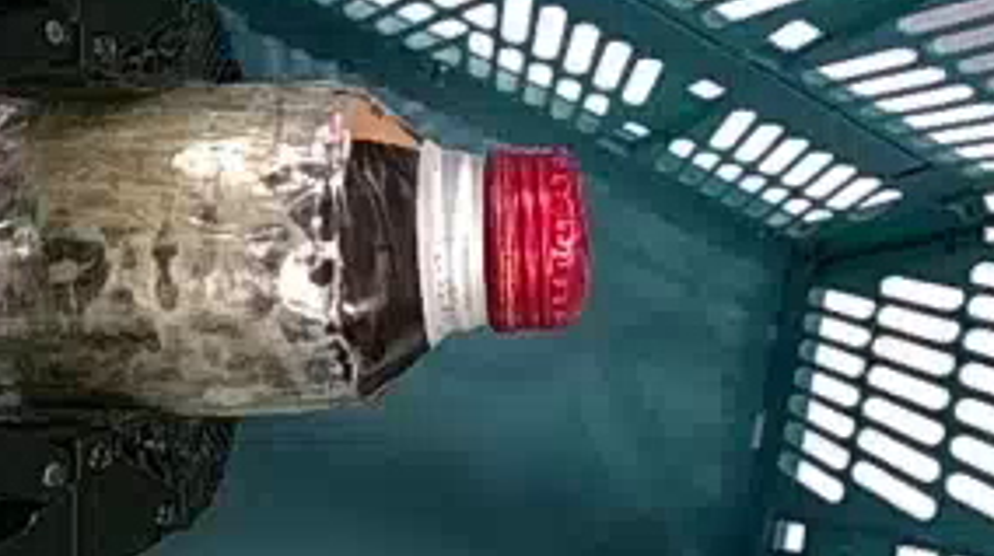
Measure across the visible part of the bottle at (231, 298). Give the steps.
Actual size ≈ 6.5 cm
Edge pixels: (231, 85), (231, 414)
Apparent size = 414 - 85 = 329 px
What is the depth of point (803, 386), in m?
0.352
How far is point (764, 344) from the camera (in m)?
0.379
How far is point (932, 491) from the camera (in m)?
0.275
